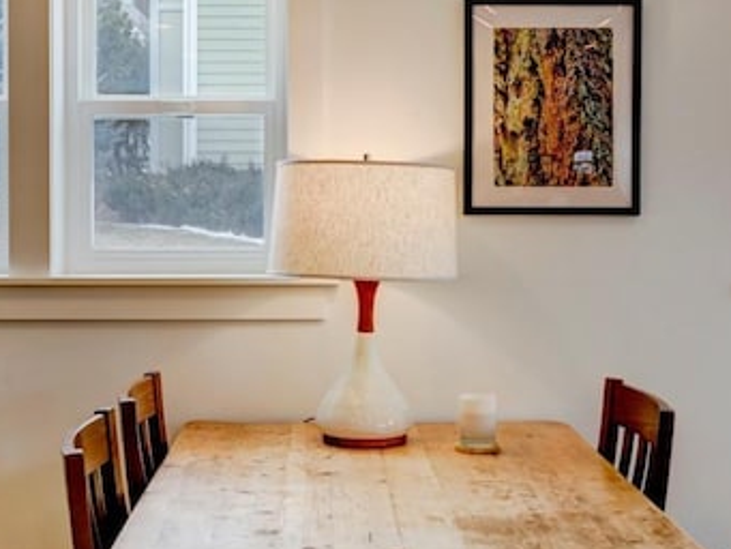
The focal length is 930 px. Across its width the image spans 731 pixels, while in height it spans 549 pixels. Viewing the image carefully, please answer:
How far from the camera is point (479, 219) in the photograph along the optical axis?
7.24 feet

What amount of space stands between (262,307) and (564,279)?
2.38 feet

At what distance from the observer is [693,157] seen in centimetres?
218

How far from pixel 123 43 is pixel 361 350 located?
101 cm

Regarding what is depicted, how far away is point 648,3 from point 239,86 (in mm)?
1022

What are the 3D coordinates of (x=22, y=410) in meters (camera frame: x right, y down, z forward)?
(-0.81, 0.32, 2.27)

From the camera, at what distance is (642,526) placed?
1441mm

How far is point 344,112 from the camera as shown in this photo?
86.8 inches

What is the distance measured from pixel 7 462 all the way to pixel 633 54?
1.77 meters

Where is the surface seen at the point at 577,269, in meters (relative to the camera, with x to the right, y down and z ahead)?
(0.51, -0.01, 2.20)

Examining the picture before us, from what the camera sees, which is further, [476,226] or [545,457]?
[476,226]

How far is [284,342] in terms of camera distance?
7.33 feet

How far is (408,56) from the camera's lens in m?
2.19

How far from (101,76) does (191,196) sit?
1.23ft

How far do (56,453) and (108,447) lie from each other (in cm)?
76

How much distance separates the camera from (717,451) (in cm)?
222

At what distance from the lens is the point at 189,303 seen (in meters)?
2.22

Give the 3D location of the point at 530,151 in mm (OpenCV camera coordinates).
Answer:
(393, -293, 2176)

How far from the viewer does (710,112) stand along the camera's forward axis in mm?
2167
